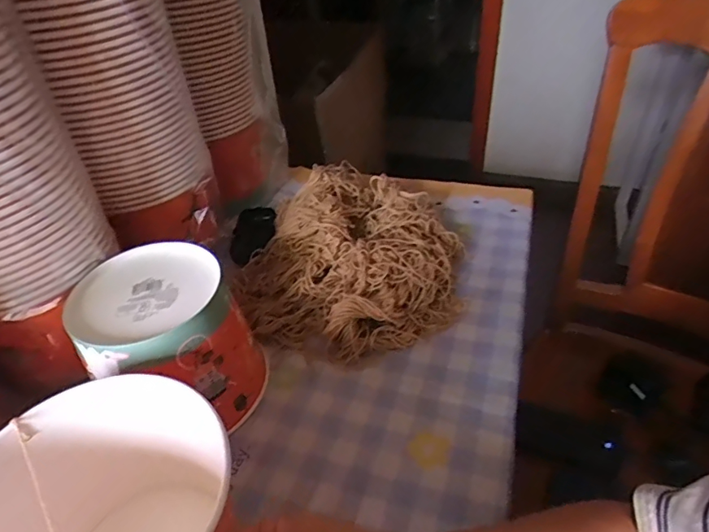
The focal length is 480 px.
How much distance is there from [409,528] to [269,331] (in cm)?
24.1

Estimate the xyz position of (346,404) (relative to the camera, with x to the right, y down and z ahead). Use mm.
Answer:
(-8, 135, 470)

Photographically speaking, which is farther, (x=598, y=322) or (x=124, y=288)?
(x=598, y=322)

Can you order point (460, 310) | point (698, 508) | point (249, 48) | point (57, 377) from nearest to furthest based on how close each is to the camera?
point (698, 508)
point (57, 377)
point (460, 310)
point (249, 48)

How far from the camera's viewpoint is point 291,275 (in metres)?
0.55

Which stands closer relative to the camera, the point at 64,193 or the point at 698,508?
the point at 698,508

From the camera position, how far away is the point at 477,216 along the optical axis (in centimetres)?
71.0

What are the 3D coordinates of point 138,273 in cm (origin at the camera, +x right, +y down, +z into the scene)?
(-19.8, 0.7, 44.2)

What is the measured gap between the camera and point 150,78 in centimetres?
46.5

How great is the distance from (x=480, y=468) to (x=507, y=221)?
1.264 feet

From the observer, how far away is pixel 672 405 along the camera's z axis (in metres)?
0.75

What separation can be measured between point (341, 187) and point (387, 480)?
0.39 metres

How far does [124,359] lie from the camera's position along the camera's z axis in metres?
0.37

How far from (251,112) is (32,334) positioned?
40.6 centimetres

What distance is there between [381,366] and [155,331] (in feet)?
0.73

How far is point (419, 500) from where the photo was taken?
397 millimetres

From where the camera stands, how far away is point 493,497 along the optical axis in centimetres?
39.4

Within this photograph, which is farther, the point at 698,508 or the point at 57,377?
the point at 57,377

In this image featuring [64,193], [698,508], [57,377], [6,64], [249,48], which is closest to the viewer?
[698,508]

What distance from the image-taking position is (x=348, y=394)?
1.571 ft

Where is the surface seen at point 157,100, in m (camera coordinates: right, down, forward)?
(-0.197, -0.165, 0.482)

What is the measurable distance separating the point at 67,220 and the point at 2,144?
77 mm

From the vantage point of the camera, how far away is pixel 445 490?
403 millimetres
